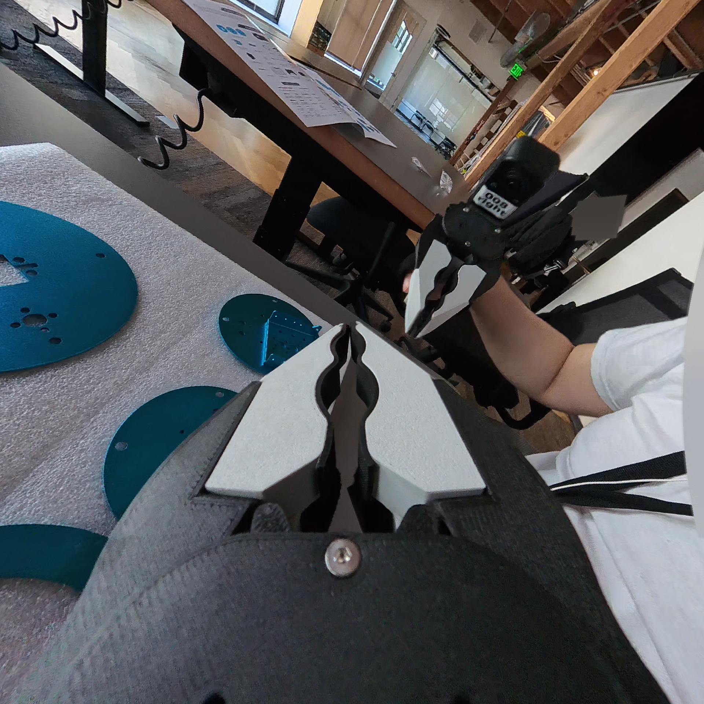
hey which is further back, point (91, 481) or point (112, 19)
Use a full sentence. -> In terms of distance to the camera, between point (91, 481) and point (112, 19) the larger belongs to point (112, 19).
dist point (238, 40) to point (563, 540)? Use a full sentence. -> In the real scene, point (238, 40) and point (563, 540) are separated by 69.9 centimetres, point to point.
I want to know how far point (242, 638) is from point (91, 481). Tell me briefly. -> The 3D distance between point (242, 638) and point (91, 481) comes to 12.2 centimetres.
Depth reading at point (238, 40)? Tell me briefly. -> The distance from the camera to point (238, 40) is 46.3 centimetres.
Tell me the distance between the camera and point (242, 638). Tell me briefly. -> The camera is separated from point (242, 638) by 4.2 centimetres.
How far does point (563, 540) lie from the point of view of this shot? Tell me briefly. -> Point (563, 540) sits 5.6 centimetres from the camera.
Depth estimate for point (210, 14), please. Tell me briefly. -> From the lens, point (210, 14) is about 45.7 centimetres away.
